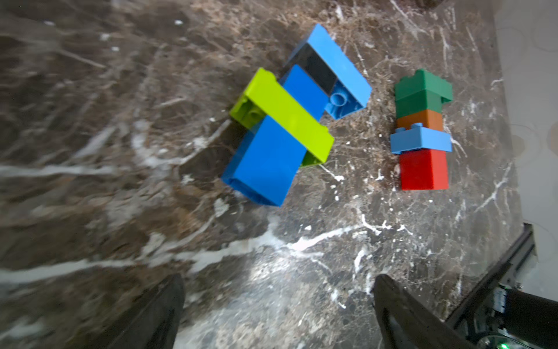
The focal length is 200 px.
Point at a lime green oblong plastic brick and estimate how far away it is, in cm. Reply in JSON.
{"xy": [264, 99], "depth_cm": 11.0}
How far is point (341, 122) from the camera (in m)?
0.183
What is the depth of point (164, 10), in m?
0.117
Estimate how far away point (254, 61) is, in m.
0.143
